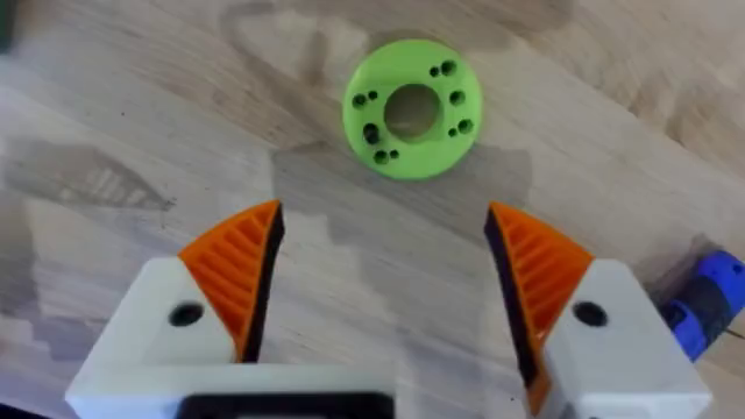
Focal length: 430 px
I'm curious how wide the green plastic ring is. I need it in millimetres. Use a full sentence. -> The real width of the green plastic ring is roughly 89mm.
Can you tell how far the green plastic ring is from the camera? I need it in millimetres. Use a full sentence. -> The z-distance from the camera to the green plastic ring is 260mm.
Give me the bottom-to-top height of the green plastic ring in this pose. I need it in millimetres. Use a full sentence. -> The green plastic ring rises 21mm from the work surface.
